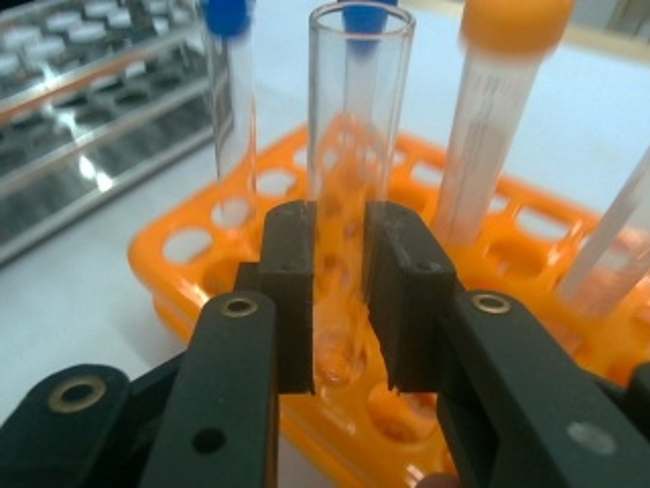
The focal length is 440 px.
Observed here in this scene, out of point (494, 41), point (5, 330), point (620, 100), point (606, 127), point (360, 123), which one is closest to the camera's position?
point (360, 123)

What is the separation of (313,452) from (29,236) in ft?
0.57

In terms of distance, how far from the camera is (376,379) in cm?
11.3

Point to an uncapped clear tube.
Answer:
(354, 153)

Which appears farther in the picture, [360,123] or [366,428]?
[366,428]

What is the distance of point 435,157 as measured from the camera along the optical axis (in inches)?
7.36

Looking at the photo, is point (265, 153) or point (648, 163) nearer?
point (648, 163)

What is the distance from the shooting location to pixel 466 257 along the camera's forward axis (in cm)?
14.9

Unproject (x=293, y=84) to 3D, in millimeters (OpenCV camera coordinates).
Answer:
(-24, -119, 328)

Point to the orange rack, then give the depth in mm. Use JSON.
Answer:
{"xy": [181, 265], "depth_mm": 146}

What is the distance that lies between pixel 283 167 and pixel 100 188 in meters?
0.11

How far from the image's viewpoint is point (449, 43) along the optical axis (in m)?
0.37

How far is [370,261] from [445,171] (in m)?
0.06

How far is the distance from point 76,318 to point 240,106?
0.12 meters

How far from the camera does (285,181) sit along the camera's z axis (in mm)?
184

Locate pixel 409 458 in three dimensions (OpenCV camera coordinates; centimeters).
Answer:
(2.0, 5.1, 10.5)

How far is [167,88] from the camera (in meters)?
0.24

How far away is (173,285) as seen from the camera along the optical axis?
0.14 meters

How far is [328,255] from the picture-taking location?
79 millimetres
